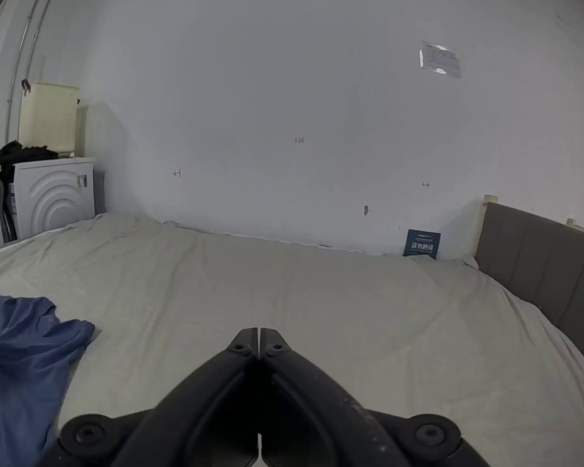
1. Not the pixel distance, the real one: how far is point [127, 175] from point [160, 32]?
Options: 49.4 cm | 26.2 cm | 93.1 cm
93.1 cm
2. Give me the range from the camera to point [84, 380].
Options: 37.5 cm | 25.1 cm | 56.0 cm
25.1 cm
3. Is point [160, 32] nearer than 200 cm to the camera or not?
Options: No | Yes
Yes
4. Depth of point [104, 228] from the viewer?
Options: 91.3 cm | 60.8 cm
91.3 cm
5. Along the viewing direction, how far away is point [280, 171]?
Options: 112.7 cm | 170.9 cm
112.7 cm
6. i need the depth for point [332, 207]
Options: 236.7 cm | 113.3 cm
113.3 cm
